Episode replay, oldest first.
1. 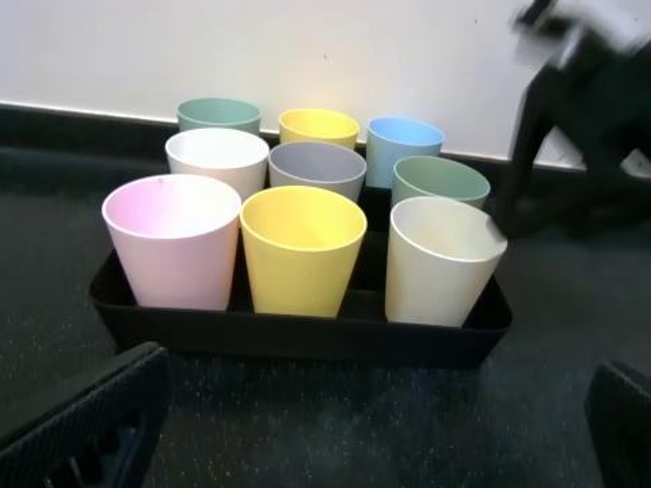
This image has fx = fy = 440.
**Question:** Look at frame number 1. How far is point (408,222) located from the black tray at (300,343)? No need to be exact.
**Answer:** 4 inches.

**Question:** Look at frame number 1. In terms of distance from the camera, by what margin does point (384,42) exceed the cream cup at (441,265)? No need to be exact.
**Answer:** 7 inches.

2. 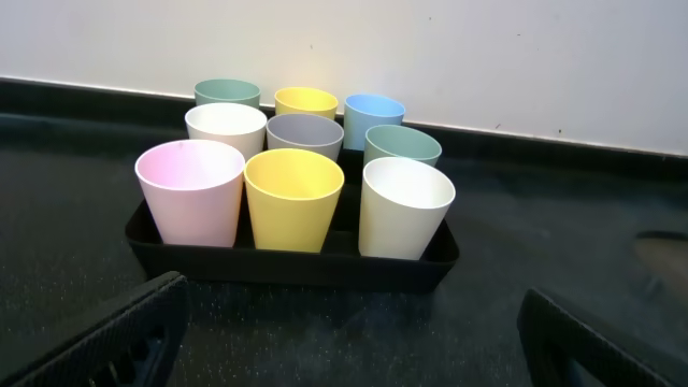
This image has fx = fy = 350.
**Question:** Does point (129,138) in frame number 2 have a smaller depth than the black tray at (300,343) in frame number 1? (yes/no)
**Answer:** No.

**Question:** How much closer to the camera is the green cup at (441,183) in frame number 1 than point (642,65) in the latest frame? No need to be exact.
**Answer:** 4 inches.

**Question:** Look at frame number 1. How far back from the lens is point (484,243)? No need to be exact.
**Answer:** 11 inches.

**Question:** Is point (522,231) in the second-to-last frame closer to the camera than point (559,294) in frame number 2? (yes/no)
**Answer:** Yes.

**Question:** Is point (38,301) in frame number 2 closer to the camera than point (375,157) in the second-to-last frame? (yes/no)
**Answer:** Yes.

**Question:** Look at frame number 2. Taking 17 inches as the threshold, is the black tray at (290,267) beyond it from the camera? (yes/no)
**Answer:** No.

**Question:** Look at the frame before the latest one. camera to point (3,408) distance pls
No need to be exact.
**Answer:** 9 inches.

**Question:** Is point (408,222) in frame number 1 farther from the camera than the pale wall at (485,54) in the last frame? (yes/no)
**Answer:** No.

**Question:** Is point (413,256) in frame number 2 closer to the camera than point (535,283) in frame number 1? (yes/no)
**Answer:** Yes.

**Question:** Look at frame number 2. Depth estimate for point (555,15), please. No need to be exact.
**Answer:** 17 inches.

